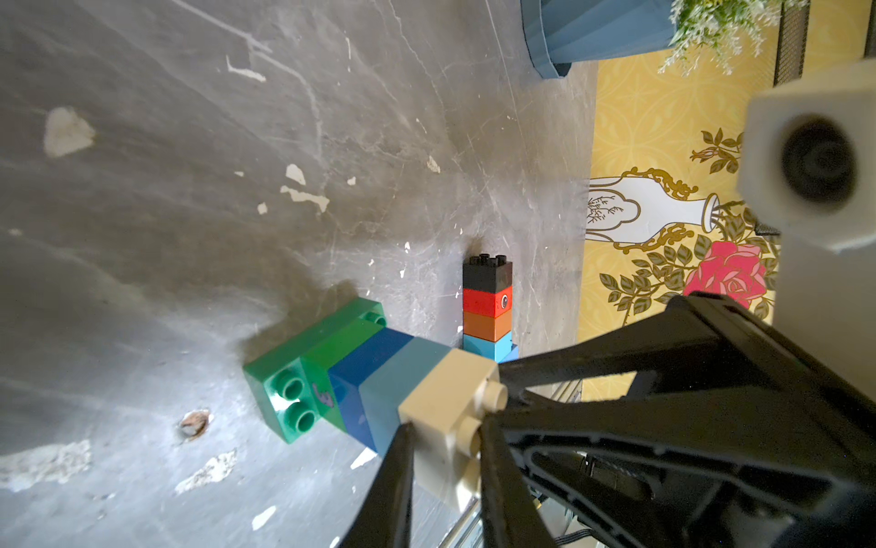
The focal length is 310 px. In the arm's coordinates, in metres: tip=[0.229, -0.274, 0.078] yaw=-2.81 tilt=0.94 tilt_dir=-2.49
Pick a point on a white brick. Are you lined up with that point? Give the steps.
White brick: at (440, 393)
Going straight down, the gripper lands at: (440, 439)
Gap right in the picture: about 0.005 m
Gap up in the picture: about 0.010 m
Picture right, in the arm's axes = (cos(yaw), sin(yaw)) = (cos(-2.81), sin(-2.81)) = (-0.946, -0.326)
Picture up, in the arm's axes = (-sin(yaw), cos(yaw)) = (0.326, -0.946)
Move = gap right * picture right + gap up * picture up = 0.005 * (-0.946, -0.326) + 0.010 * (0.326, -0.946) = (-0.001, -0.011) m
New position = tip + move = (0.229, -0.274) + (-0.001, -0.011) = (0.228, -0.285) m
Length of the move = sqrt((-0.001)^2 + (-0.011)^2) = 0.011 m
Lined up (within 0.02 m)? 0.011 < 0.02, so yes
